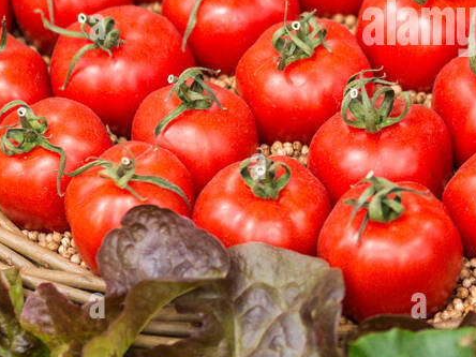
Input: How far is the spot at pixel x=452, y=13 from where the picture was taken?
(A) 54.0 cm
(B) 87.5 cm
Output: B
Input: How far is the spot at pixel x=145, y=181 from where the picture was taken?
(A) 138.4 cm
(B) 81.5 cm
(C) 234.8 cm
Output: B
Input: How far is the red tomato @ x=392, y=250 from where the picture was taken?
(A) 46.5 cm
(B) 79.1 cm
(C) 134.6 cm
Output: B
